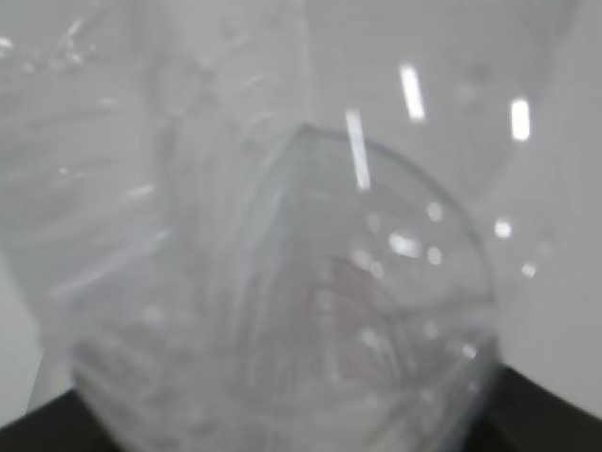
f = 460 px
Distance of pixel x=578, y=357 from the lens (inches)? Leave out the unit. 11.0
how about pixel x=8, y=374, is it farther than 9 in from the camera Yes
Which object lies further away from the lens, pixel x=34, y=399 or pixel x=587, y=27? pixel x=34, y=399
What's the distance between pixel x=34, y=399 and pixel x=561, y=51 (inches)? Leave out the unit. 20.4
So how far is pixel x=8, y=374 from pixel x=587, y=27 (inches)? Leave out the unit. 20.6
Estimate the camera's range to pixel x=553, y=124. (in inches) Leave out the unit. 12.1
the depth at pixel x=554, y=277 (inches)? Leave out the unit. 11.4
